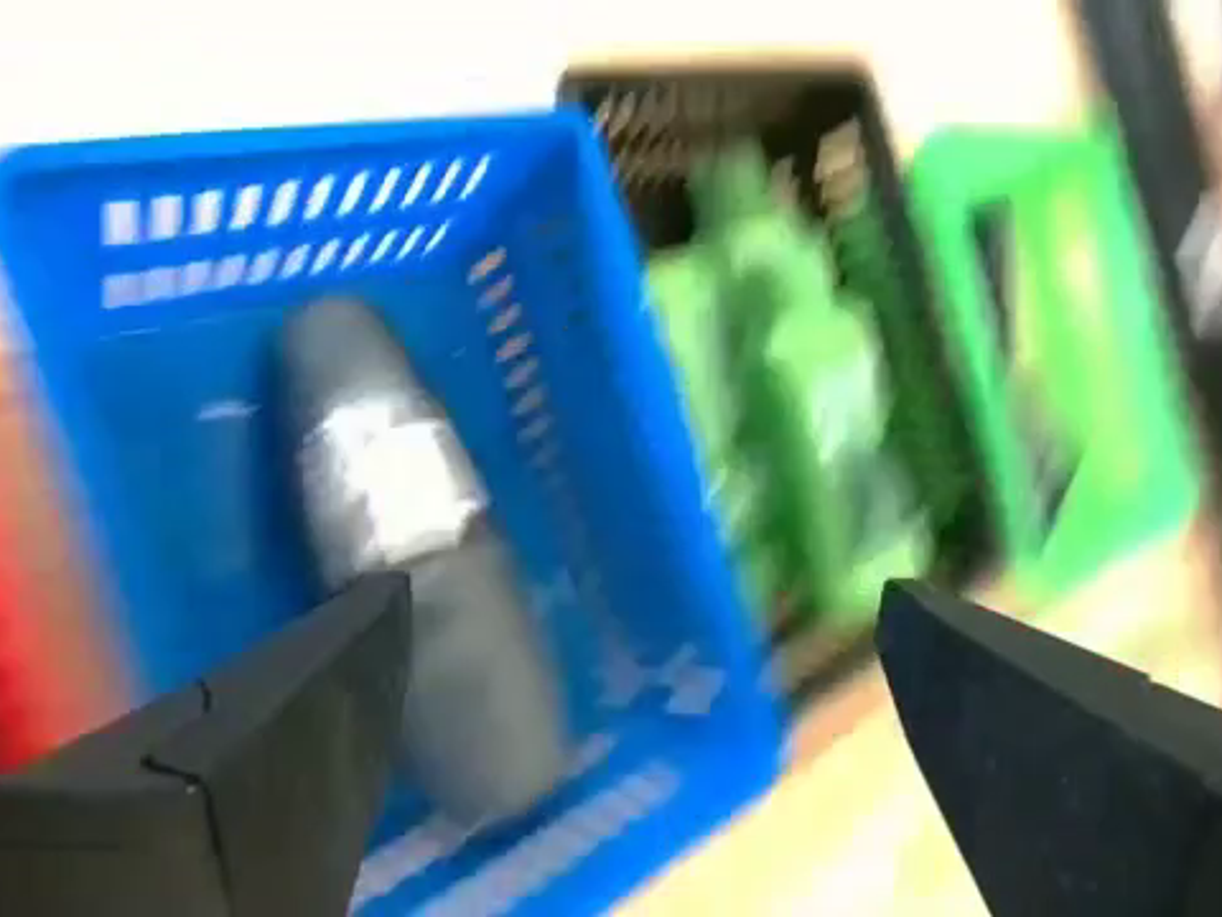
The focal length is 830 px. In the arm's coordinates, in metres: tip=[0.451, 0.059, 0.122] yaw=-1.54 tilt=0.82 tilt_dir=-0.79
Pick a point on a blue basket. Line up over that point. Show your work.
Blue basket: at (169, 238)
Going straight down, the gripper lands at: (433, 611)
Gap right in the picture ≈ -0.049 m
Gap up in the picture ≈ 0.066 m
Picture right, in the arm's axes = (cos(yaw), sin(yaw)) = (cos(-1.54), sin(-1.54)) = (0.031, -1.000)
Picture up, in the arm's axes = (-sin(yaw), cos(yaw)) = (1.000, 0.031)
Move = gap right × picture right + gap up × picture up = -0.049 × (0.031, -1.000) + 0.066 × (1.000, 0.031) = (0.064, 0.051) m
Target = tip + move = (0.451, 0.059) + (0.064, 0.051) = (0.515, 0.110) m
Length of the move = √(0.064² + 0.051²) = 0.082 m
Lined up before the move (within 0.02 m)? 0.082 ≥ 0.02, so no
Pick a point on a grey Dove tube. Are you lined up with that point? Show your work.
Grey Dove tube: at (395, 497)
Going straight down, the gripper lands at: (433, 611)
Gap right in the picture ≈ -0.005 m
Gap up in the picture ≈ 0.022 m
Picture right, in the arm's axes = (cos(yaw), sin(yaw)) = (cos(-1.54), sin(-1.54)) = (0.031, -1.000)
Picture up, in the arm's axes = (-sin(yaw), cos(yaw)) = (1.000, 0.031)
Move = gap right × picture right + gap up × picture up = -0.005 × (0.031, -1.000) + 0.022 × (1.000, 0.031) = (0.022, 0.006) m
Target = tip + move = (0.451, 0.059) + (0.022, 0.006) = (0.473, 0.065) m
Length of the move = √(0.022² + 0.006²) = 0.023 m
Lined up (within 0.02 m)? 0.023 ≥ 0.02, so no
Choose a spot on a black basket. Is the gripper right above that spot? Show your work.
Black basket: at (673, 113)
Going straight down, the gripper lands at: (433, 611)
Gap right in the picture ≈ 0.059 m
Gap up in the picture ≈ 0.123 m
Picture right, in the arm's axes = (cos(yaw), sin(yaw)) = (cos(-1.54), sin(-1.54)) = (0.031, -1.000)
Picture up, in the arm's axes = (-sin(yaw), cos(yaw)) = (1.000, 0.031)
Move = gap right × picture right + gap up × picture up = 0.059 × (0.031, -1.000) + 0.123 × (1.000, 0.031) = (0.125, -0.055) m
Target = tip + move = (0.451, 0.059) + (0.125, -0.055) = (0.576, 0.004) m
Length of the move = √(0.125² + (-0.055)²) = 0.137 m
Lined up (within 0.02 m)? 0.137 ≥ 0.02, so no
